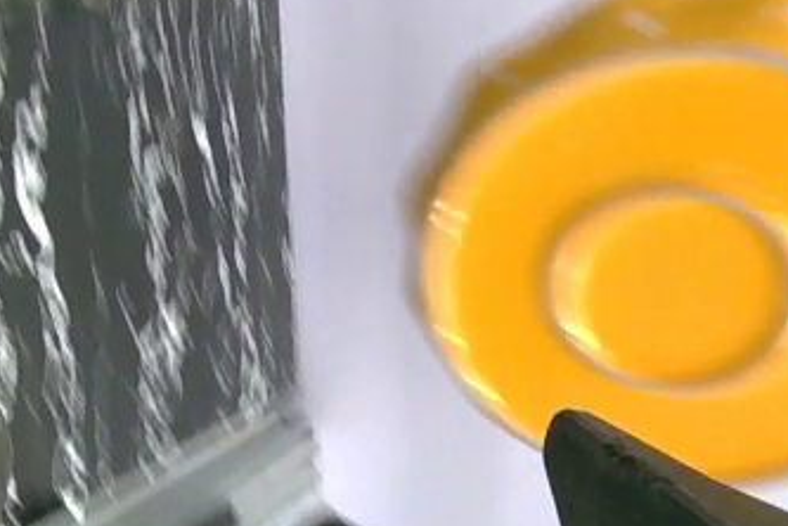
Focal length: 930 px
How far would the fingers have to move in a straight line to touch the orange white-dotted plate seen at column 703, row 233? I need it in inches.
8.0in.

